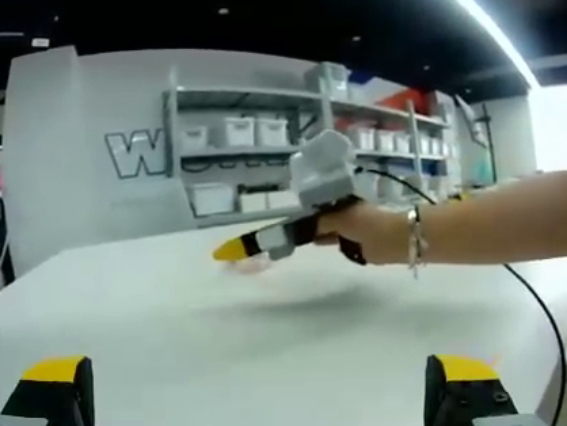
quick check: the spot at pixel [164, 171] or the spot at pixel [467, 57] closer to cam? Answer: The spot at pixel [164, 171]
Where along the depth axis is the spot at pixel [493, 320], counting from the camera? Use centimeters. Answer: 21 centimeters
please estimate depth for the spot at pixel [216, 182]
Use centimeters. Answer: 287 centimeters
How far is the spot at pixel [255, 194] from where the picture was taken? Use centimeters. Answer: 271 centimeters
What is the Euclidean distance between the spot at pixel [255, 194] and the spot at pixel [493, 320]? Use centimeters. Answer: 256 centimeters
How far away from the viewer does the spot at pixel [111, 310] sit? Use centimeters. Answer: 32 centimeters
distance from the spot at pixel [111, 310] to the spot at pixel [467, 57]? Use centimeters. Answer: 492 centimeters
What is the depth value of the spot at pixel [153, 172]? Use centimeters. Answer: 259 centimeters
